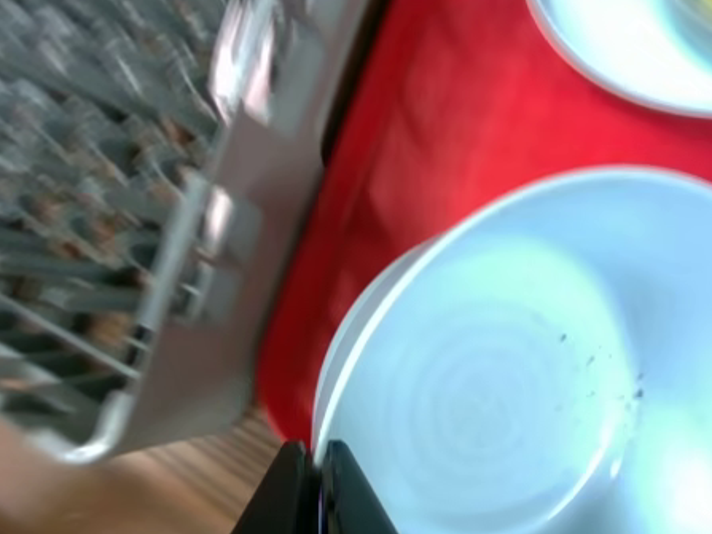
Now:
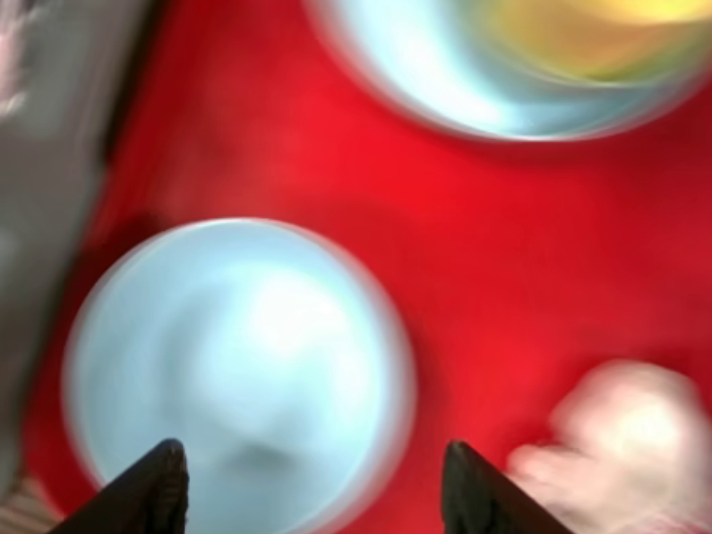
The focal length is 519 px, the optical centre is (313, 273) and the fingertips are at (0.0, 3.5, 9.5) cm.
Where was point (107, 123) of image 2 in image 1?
[326, 128]
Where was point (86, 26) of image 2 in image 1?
[320, 46]
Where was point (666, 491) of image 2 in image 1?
out of view
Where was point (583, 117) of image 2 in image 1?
out of view
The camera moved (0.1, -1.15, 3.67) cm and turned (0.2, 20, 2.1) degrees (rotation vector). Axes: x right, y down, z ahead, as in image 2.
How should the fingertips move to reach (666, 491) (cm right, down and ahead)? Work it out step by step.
Same point in image 1: out of view, so can't triangulate
Depth: about 21.4 cm
Right of the camera: about 14.8 cm
Down from the camera: about 9.1 cm
Offset = (right, down, depth) - fingertips = (14.8, 9.1, 21.4) - (0.0, 3.5, 9.5) = (14.8, 5.6, 11.9) cm
Would the fingertips close on that exact spot? no
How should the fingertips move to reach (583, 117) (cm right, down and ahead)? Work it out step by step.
Same point in image 1: out of view, so can't triangulate
Depth: about 21.9 cm
Right of the camera: about 11.5 cm
Down from the camera: about -6.7 cm
Offset = (right, down, depth) - fingertips = (11.5, -6.7, 21.9) - (0.0, 3.5, 9.5) = (11.5, -10.2, 12.4) cm
Would the fingertips close on that exact spot? no
